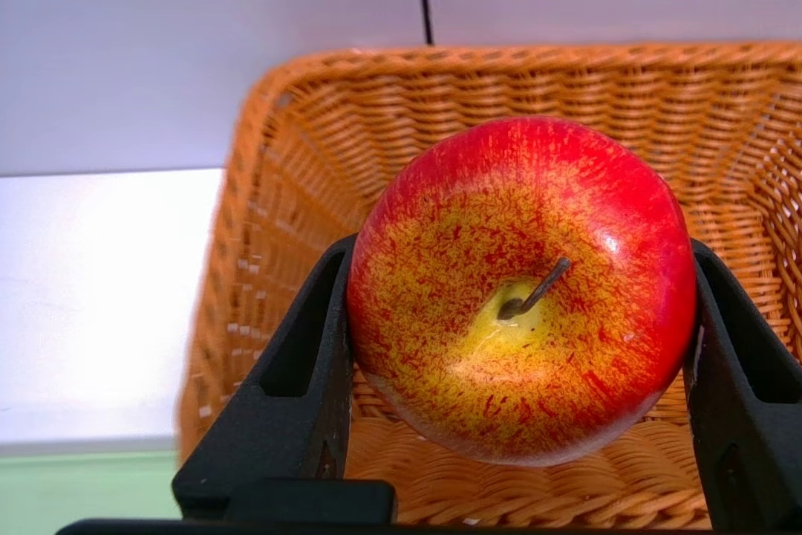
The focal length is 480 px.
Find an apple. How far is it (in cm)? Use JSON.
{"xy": [526, 210], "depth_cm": 8.5}
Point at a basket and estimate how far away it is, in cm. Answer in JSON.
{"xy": [783, 128], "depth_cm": 24.2}
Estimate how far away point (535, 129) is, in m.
0.091
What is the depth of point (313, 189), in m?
0.238
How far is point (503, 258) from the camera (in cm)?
8.7
